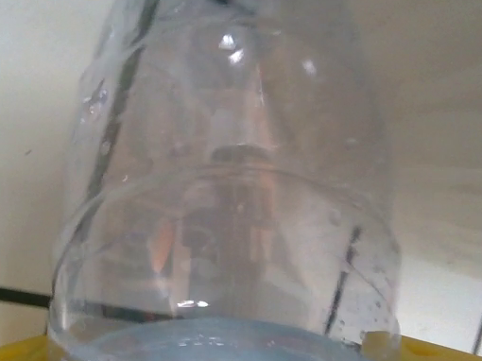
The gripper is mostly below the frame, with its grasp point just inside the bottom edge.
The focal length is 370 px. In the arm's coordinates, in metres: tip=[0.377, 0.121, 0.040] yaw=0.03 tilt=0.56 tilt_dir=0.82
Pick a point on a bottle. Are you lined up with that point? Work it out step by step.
Bottle: pixel (224, 269)
Where the gripper would land: (213, 354)
Offset right in the picture ≈ 0.014 m
Offset up in the picture ≈ 0.016 m
Picture right, in the arm's axes = (cos(yaw), sin(yaw)) = (cos(0.03), sin(0.03)) = (1.000, 0.030)
Picture up, in the arm's axes = (-sin(yaw), cos(yaw)) = (-0.030, 1.000)
Move = offset right * picture right + offset up * picture up = 0.014 * (1.000, 0.030) + 0.016 * (-0.030, 1.000) = (0.014, 0.016) m
Goal = tip + move = (0.377, 0.121) + (0.014, 0.016) = (0.391, 0.137) m
Length of the move = sqrt(0.014^2 + 0.016^2) = 0.021 m
Lined up (within 0.02 m)? 0.021 >= 0.02, so no
